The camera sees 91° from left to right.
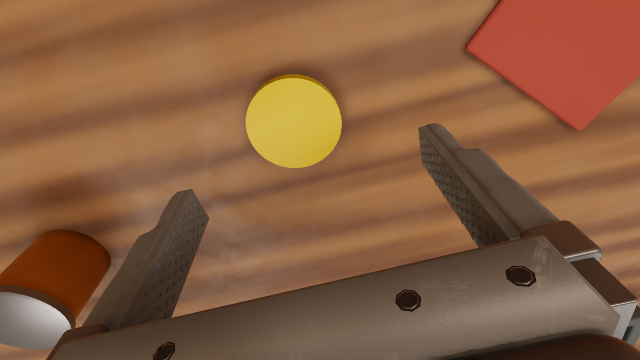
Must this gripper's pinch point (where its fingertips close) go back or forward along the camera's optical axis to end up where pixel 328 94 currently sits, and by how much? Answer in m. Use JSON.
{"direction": "forward", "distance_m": 0.035}

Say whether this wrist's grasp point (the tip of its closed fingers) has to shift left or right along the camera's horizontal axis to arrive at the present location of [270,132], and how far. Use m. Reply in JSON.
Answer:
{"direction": "left", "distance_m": 0.025}

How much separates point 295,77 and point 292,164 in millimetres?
57

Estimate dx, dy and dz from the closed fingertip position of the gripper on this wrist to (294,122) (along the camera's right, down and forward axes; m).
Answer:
(-0.009, -0.034, 0.043)

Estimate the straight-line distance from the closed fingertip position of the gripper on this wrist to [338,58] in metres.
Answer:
0.079

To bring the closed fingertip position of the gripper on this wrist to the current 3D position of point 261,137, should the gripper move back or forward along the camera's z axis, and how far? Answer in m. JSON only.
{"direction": "forward", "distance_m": 0.048}

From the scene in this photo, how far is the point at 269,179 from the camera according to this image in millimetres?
230

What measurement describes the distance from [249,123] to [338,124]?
5.6cm

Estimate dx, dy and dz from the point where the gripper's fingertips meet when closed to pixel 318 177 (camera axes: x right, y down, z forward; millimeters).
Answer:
(5, 0, 77)

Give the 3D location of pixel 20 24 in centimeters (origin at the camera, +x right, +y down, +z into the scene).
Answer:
(-16.0, -8.3, 16.9)

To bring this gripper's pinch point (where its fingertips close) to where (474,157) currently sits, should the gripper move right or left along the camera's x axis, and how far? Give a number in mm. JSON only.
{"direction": "right", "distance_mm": 61}

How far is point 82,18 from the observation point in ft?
0.556

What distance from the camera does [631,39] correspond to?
0.186m

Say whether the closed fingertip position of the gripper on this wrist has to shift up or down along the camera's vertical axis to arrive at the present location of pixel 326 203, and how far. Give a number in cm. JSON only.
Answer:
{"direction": "down", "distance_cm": 2.0}

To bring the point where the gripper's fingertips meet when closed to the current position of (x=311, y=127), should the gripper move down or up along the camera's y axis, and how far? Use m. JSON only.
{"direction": "up", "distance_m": 0.031}

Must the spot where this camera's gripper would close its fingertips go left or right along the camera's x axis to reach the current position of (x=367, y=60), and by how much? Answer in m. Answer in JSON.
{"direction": "right", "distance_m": 0.035}

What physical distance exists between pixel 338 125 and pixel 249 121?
0.056m

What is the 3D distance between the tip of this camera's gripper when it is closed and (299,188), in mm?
82

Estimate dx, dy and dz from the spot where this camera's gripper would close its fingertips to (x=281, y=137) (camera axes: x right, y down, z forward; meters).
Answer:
(-0.018, -0.025, 0.048)

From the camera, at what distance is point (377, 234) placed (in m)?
0.264
